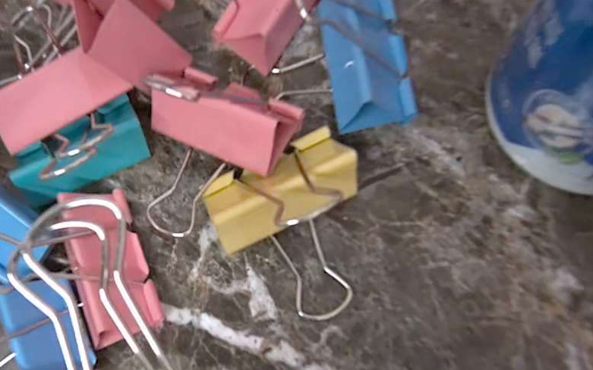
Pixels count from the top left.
In this image, the depth of the spot at column 386, row 195 is roughly 7.8 in.
The distance from the camera to the spot at column 67, row 58 is 7.1 in.
Seen from the camera, the spot at column 295, row 83 lies at a depth of 8.4 in.
